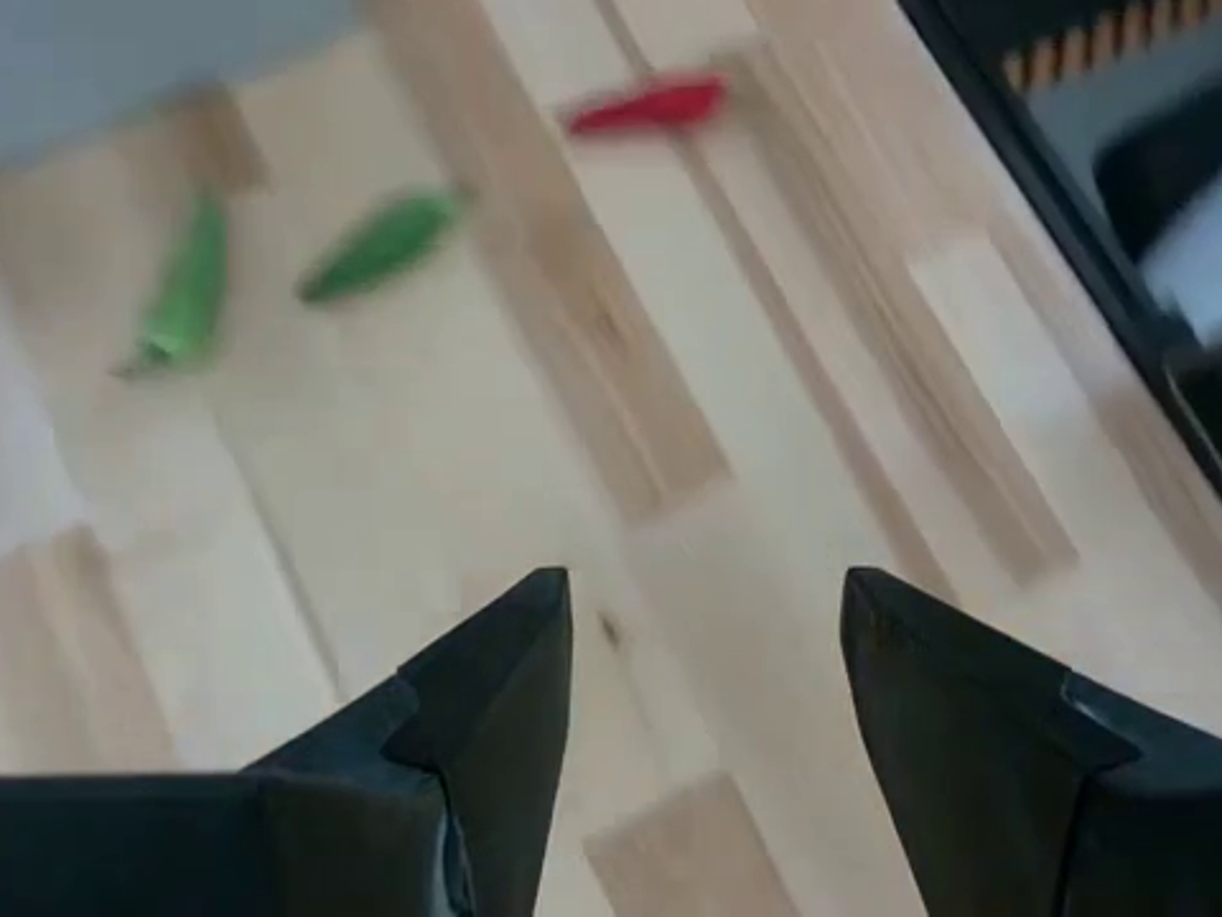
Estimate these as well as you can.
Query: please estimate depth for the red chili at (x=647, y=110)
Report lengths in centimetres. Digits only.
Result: 27.3
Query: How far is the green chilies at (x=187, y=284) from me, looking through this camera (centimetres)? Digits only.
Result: 24.3
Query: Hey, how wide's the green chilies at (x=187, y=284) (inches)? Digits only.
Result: 0.8
